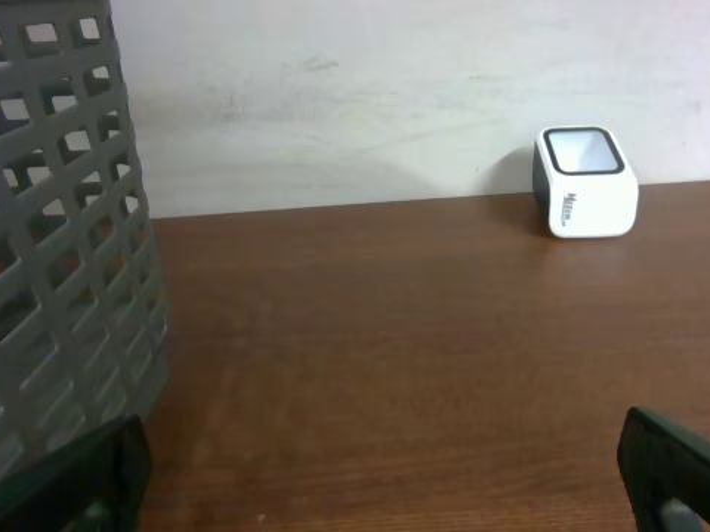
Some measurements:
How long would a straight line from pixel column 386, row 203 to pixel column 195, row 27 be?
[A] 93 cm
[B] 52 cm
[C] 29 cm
C
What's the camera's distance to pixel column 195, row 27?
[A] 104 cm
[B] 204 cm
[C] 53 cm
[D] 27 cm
C
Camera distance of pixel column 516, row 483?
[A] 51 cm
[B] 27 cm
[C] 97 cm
B
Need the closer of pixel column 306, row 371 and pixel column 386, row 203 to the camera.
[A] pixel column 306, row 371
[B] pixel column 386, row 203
A
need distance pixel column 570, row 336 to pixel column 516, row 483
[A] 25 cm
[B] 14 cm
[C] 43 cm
B
